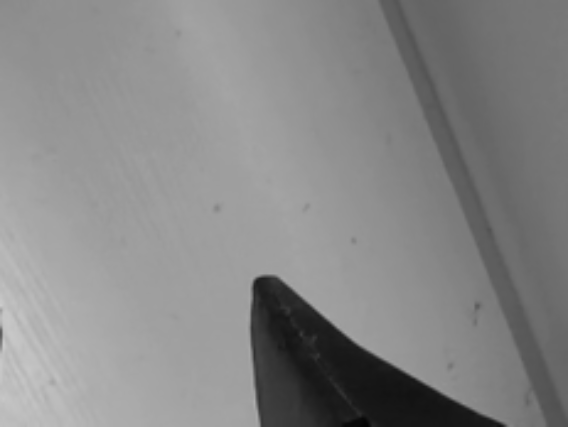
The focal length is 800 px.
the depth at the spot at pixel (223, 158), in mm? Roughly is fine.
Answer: 419
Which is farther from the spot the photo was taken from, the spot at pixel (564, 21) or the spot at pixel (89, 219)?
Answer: spot at pixel (564, 21)
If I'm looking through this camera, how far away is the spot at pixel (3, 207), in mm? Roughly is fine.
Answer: 341
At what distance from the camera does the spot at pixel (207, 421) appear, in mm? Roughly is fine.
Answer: 404
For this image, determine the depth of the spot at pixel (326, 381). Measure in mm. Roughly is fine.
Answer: 96
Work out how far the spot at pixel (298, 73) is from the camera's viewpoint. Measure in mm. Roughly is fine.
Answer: 455
